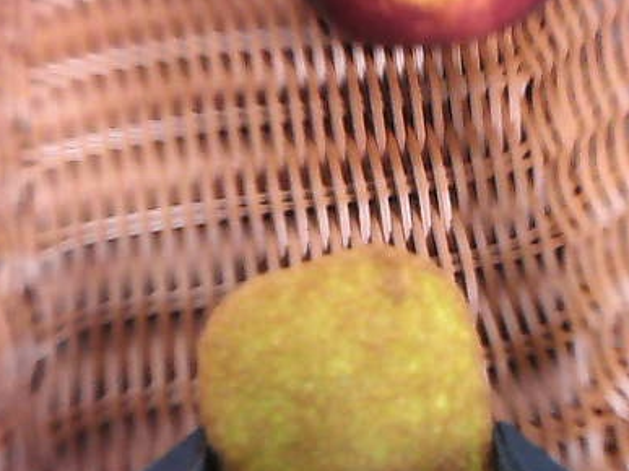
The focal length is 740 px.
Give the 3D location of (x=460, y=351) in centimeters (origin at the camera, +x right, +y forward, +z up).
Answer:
(2.3, 11.2, -1.8)

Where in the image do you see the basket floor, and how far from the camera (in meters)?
(311, 156), 0.194 meters

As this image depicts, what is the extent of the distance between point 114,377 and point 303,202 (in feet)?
0.21

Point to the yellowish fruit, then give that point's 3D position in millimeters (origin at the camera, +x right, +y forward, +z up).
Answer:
(351, 465), at (5, 103, -32)

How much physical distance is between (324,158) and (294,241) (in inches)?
0.93

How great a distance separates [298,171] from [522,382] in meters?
0.08

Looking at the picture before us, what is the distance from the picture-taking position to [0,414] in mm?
161

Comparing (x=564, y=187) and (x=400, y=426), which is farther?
(x=564, y=187)

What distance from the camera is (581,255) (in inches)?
7.16

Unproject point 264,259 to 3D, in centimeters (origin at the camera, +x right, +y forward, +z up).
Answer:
(-1.3, 18.6, -0.6)

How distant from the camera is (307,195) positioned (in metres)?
0.19

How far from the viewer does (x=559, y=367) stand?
0.591 feet

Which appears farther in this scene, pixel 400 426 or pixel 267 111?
pixel 267 111

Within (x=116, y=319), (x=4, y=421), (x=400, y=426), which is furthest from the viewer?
(x=116, y=319)

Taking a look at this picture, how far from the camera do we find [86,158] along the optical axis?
193mm

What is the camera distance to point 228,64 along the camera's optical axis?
0.20 meters

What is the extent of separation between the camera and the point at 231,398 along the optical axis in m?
0.11

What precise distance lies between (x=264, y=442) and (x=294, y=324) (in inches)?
0.71

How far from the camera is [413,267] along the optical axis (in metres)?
0.12
